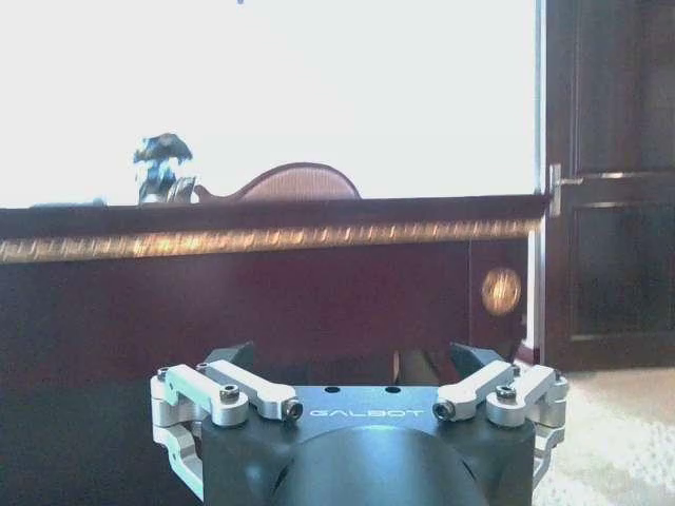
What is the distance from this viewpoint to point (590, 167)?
1705 millimetres

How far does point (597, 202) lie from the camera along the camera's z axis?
172.9 centimetres

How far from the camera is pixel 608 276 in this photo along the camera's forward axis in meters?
1.771

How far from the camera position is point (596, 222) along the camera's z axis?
1737 mm

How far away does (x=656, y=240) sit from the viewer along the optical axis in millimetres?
1726

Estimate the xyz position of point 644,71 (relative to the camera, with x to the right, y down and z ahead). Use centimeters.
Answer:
(126.7, -74.9, 165.3)

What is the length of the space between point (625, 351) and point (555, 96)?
114.9 cm

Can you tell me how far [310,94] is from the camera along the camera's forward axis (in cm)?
167.0

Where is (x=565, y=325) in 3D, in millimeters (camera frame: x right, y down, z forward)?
(1028, 305, 1797)

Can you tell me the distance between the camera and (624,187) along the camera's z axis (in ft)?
5.608

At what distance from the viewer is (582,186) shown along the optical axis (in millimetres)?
1717

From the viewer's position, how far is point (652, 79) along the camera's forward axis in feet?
5.406

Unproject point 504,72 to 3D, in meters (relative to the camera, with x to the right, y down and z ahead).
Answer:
(0.758, -0.807, 1.795)

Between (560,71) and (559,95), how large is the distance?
0.314ft
